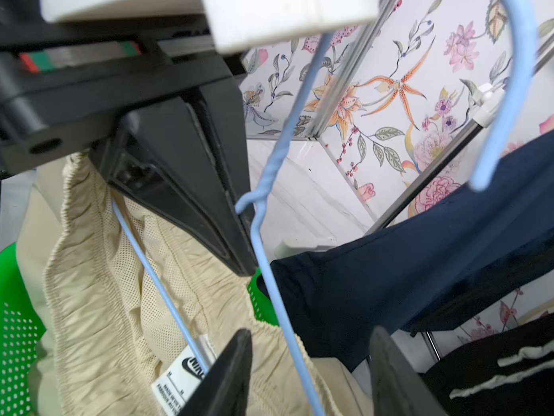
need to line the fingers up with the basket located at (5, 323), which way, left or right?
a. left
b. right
a
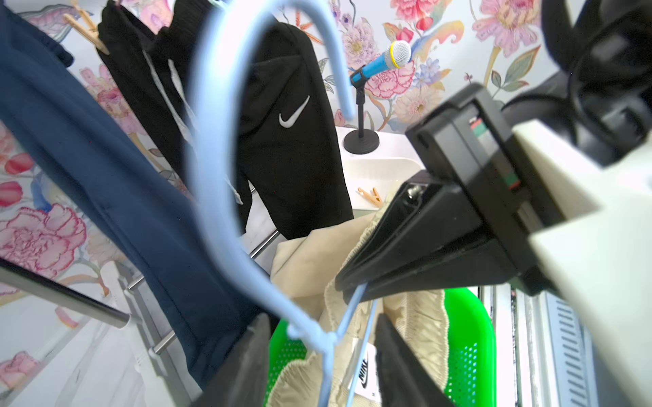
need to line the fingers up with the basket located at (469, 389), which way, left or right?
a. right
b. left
a
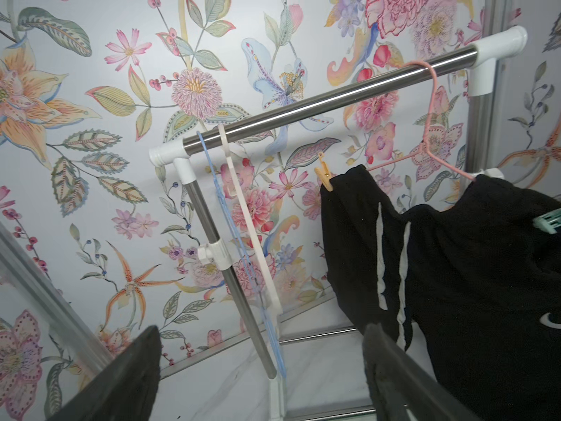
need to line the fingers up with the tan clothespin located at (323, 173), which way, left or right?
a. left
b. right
b
